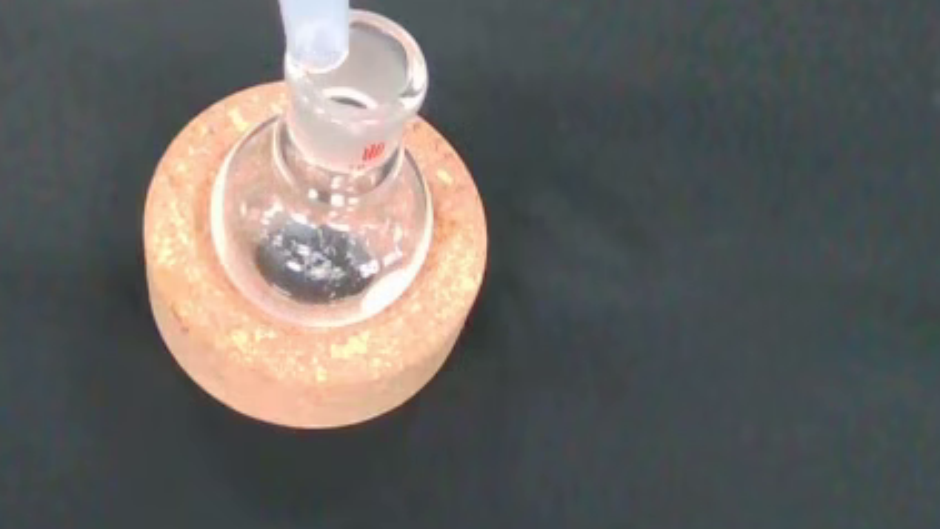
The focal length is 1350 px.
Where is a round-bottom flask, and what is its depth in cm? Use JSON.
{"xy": [321, 205], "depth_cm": 28.2}
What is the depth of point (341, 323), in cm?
30.2
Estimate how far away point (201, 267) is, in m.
0.30
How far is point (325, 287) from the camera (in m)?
0.30
